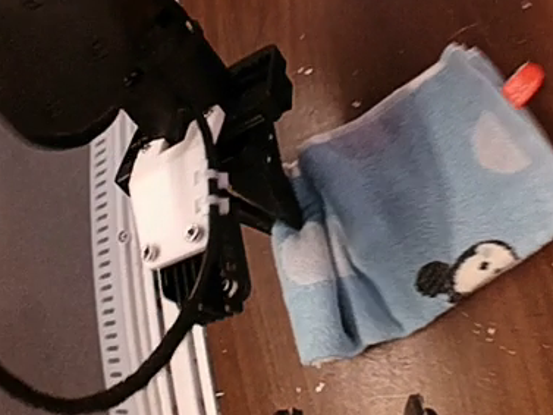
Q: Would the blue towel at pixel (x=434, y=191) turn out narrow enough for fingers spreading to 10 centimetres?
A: No
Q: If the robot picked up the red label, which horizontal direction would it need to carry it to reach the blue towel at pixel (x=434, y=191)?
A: Left
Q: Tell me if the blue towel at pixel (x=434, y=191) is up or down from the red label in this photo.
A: Down
